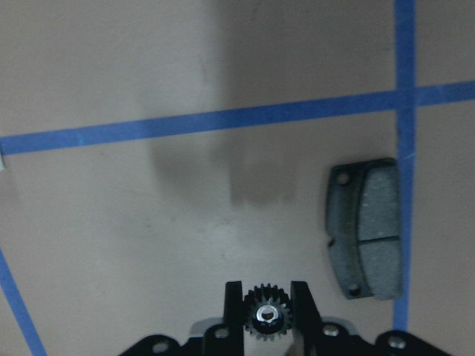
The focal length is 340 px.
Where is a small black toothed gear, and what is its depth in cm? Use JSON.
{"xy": [266, 303], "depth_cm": 14.9}
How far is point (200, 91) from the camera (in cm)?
16.7
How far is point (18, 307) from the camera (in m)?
0.21
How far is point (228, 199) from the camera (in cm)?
18.7
